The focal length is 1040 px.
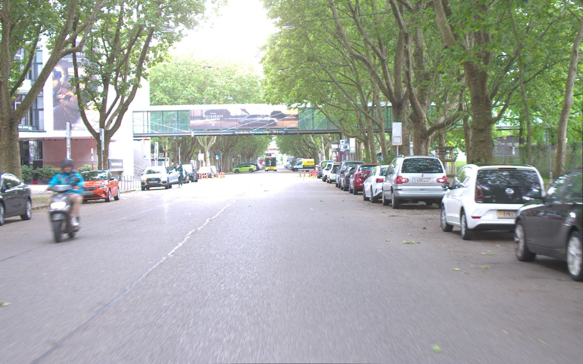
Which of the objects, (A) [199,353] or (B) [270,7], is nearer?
(A) [199,353]

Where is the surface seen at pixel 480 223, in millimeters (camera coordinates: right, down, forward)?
(3570, 835, 19414)

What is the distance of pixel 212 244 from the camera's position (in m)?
18.6

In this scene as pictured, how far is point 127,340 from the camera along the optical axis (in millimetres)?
8729

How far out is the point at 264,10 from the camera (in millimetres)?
61657

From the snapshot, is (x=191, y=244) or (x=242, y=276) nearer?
(x=242, y=276)

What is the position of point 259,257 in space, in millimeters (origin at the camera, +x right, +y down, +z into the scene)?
(-469, 1206, 15998)

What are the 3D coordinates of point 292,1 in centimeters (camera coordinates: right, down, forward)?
(19, -1175, 6952)

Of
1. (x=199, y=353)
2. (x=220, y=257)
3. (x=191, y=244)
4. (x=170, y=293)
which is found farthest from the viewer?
(x=191, y=244)

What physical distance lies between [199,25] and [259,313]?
55584mm

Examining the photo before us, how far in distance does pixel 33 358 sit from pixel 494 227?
12.7m

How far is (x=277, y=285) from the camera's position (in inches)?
489

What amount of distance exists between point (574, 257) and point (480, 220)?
468 centimetres

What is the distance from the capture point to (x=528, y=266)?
14824 mm

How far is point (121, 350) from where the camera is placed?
830 centimetres

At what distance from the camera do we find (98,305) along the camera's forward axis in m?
11.0

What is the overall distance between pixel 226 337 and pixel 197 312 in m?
1.52

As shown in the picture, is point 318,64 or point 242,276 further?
point 318,64

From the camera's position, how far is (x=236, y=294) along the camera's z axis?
38.5 feet

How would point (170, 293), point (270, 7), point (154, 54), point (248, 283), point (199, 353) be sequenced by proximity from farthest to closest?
point (154, 54), point (270, 7), point (248, 283), point (170, 293), point (199, 353)

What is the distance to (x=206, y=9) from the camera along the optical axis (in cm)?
6384

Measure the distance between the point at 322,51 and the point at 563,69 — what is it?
16.9 m

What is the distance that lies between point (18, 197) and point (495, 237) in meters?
14.0
